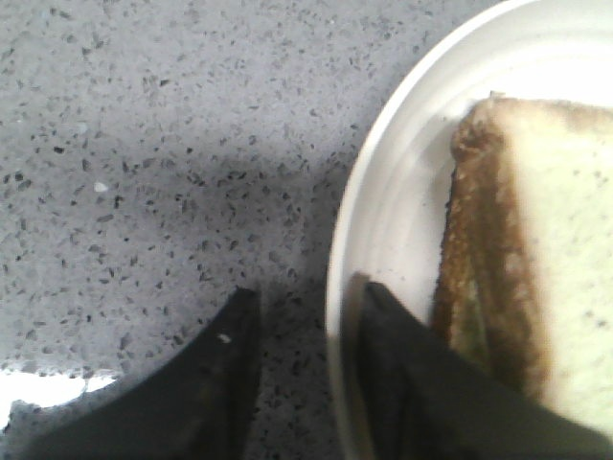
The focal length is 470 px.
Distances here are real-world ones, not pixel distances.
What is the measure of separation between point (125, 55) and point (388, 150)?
0.262 ft

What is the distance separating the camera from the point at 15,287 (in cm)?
11.9

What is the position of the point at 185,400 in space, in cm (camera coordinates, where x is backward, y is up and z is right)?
(-7.0, -2.8, -1.8)

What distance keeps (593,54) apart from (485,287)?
3.39 inches

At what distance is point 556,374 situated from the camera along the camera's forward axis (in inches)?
4.50

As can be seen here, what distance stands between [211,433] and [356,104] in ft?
0.346

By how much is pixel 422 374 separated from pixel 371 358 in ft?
0.086

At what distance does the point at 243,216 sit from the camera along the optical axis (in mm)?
134

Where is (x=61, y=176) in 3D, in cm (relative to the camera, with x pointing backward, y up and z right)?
(-12.6, 0.8, -6.5)

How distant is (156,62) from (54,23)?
0.097 feet

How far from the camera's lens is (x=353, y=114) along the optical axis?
147 millimetres

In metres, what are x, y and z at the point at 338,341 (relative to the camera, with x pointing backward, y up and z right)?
(-0.118, -0.033, 0.008)

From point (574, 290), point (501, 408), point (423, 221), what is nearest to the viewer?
point (501, 408)

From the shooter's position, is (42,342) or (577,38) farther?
(577,38)

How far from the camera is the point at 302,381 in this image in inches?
5.05

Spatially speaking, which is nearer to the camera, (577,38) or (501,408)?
(501,408)

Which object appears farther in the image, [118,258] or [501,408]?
[118,258]

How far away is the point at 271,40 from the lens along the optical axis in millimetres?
146

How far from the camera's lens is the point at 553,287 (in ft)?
0.382

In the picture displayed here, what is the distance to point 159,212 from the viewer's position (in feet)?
0.424

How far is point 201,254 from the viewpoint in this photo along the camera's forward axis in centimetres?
12.9

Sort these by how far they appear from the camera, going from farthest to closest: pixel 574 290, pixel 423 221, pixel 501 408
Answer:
1. pixel 423 221
2. pixel 574 290
3. pixel 501 408

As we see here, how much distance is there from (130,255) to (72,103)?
0.148ft
